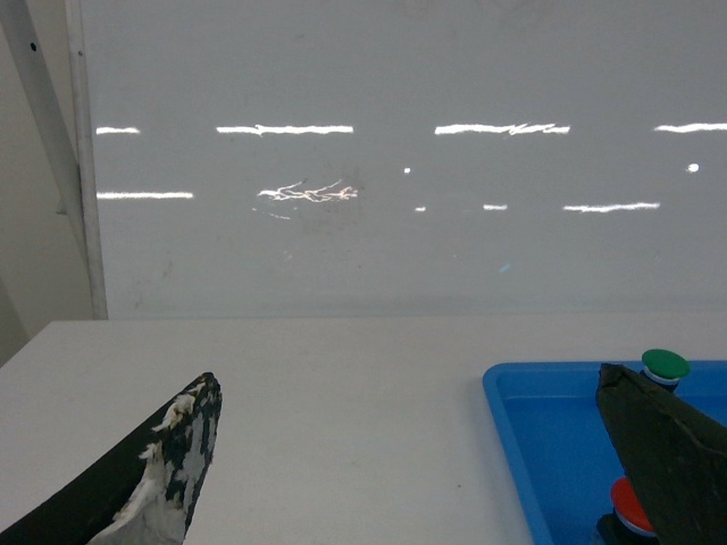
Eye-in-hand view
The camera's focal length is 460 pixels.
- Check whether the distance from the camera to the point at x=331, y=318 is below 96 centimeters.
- yes
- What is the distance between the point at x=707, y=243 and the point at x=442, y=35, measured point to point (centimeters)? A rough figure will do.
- 46 centimeters
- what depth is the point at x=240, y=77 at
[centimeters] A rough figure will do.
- 57 centimeters
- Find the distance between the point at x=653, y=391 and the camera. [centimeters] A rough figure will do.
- 9 centimeters
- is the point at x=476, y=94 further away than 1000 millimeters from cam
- no
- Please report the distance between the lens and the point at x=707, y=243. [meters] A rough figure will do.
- 0.64 meters
